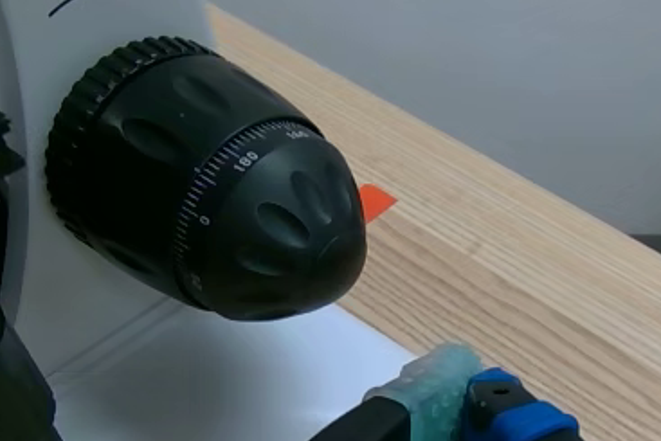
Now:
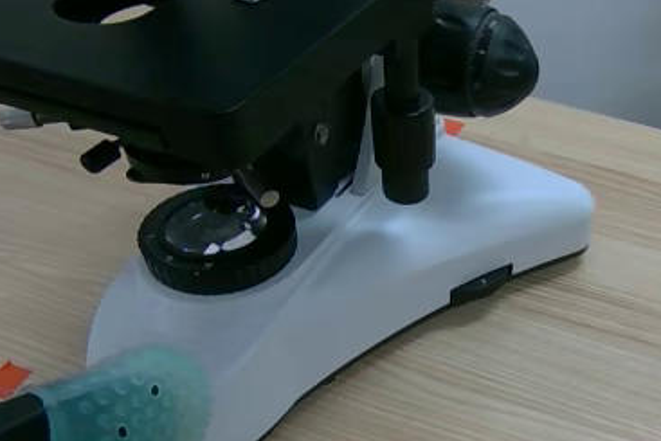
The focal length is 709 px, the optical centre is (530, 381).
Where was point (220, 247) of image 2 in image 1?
out of view
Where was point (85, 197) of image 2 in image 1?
out of view
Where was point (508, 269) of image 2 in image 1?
out of view
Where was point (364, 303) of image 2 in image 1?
out of view
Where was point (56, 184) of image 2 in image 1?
out of view
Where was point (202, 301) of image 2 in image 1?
out of view
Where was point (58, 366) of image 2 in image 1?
out of view
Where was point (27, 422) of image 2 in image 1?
on the gripper
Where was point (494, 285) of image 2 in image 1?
out of view
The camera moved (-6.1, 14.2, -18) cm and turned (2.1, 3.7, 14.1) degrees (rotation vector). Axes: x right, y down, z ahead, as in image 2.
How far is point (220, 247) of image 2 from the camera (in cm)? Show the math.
Same point in image 1: out of view, so can't triangulate
Estimated depth ≈ 29.0 cm
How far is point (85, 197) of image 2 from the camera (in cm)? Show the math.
Same point in image 1: out of view, so can't triangulate
Estimated depth ≈ 44.1 cm
